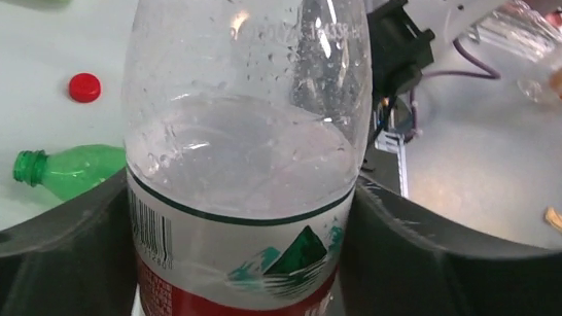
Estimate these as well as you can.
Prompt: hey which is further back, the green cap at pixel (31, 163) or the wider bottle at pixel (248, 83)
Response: the green cap

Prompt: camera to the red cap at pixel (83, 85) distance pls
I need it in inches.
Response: approximately 16.5 inches

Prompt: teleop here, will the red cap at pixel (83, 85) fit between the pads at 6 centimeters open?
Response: yes

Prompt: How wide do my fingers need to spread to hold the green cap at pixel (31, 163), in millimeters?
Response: approximately 23 millimeters

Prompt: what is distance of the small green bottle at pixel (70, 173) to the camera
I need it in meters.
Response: approximately 0.335 meters

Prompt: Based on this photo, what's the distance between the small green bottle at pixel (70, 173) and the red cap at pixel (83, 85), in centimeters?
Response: approximately 11.7 centimeters

